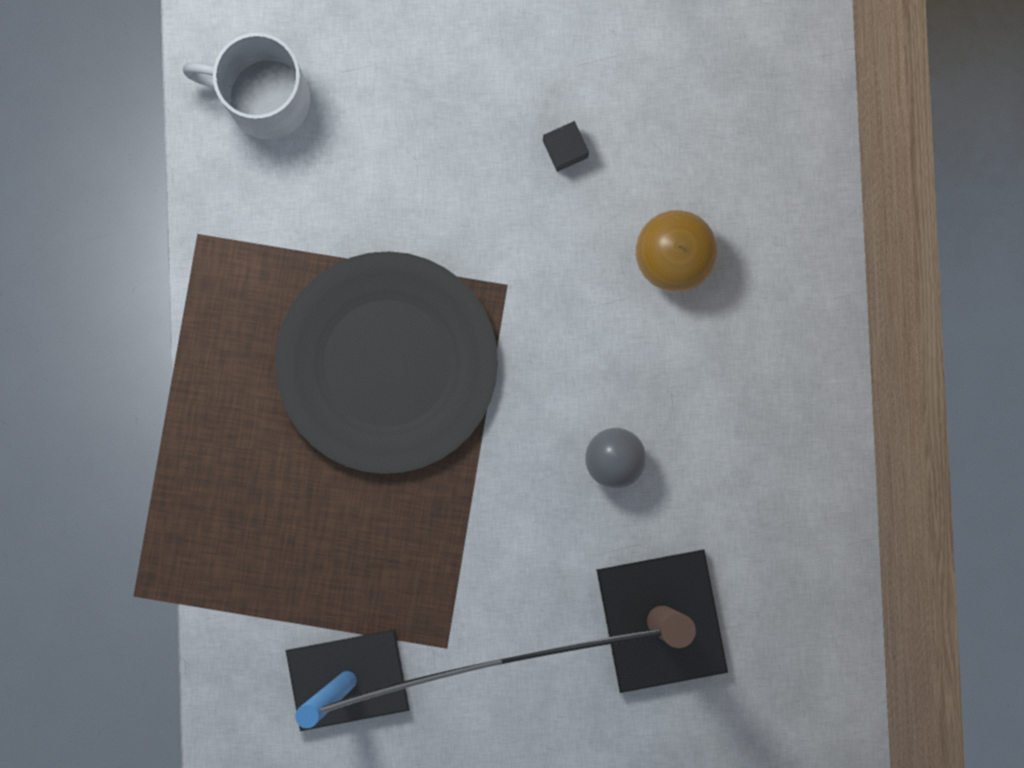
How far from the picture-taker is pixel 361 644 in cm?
207.3

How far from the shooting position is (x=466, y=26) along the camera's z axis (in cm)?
212.9

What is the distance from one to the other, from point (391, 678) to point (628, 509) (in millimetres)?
281

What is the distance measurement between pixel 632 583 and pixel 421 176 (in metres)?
0.447

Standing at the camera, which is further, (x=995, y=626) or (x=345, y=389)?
(x=995, y=626)

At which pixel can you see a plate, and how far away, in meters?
[386,362], 2.102 meters

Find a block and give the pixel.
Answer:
(565, 146)

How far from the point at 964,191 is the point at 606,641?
4.513ft

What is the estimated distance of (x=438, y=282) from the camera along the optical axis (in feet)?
6.883

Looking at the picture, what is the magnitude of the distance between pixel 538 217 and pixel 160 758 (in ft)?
4.039

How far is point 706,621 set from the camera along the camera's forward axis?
2.074 meters

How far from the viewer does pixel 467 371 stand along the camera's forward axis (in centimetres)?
209.5

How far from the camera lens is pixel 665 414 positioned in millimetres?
2103

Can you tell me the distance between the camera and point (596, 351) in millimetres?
2107

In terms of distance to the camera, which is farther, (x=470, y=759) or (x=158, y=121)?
(x=158, y=121)

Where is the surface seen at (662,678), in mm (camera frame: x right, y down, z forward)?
(144, 282, 2070)

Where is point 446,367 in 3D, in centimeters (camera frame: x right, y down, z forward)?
(-6.4, -1.6, 210.2)

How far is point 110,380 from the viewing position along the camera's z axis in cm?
303.7

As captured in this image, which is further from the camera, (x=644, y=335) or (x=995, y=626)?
(x=995, y=626)
